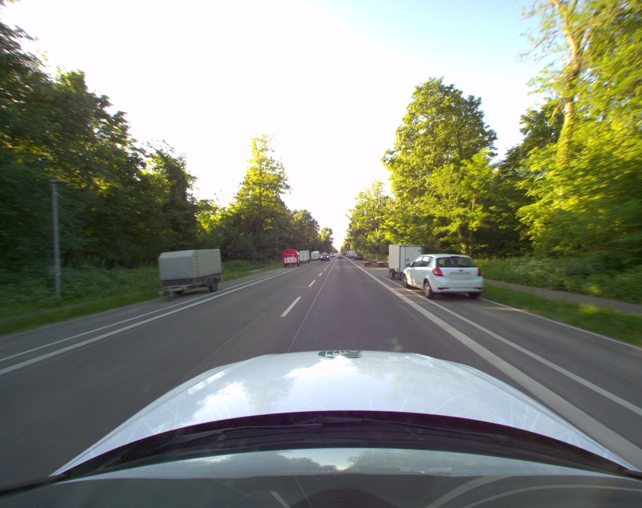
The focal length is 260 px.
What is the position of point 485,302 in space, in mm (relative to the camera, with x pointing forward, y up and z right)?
(7776, -1462, 5063)

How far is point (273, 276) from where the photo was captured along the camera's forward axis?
21120 millimetres

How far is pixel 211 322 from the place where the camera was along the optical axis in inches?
251

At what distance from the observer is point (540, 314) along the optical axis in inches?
253

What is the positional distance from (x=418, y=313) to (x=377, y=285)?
19.4 feet

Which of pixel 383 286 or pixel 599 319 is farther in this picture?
pixel 383 286

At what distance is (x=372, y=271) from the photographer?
72.4ft

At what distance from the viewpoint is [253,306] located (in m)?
8.24

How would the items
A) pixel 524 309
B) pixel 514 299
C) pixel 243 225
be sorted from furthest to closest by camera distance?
pixel 243 225, pixel 514 299, pixel 524 309

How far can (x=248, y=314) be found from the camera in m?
7.00

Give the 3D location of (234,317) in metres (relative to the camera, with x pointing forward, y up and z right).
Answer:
(6.86, -1.60, -2.18)

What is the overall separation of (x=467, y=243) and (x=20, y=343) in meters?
28.0

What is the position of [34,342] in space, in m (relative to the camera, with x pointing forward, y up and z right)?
(5.82, -1.81, -5.90)

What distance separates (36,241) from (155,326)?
12.3 meters

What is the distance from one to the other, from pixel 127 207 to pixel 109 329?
68.8ft

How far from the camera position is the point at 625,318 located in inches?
204

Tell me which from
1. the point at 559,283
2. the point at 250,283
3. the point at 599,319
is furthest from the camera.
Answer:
the point at 250,283

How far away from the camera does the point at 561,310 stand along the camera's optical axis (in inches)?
264

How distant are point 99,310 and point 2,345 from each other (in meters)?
3.81

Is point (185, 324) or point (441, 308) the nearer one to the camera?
point (185, 324)

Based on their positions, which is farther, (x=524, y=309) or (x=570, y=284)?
(x=570, y=284)

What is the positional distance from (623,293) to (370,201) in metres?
66.3

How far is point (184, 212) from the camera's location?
24.2 meters
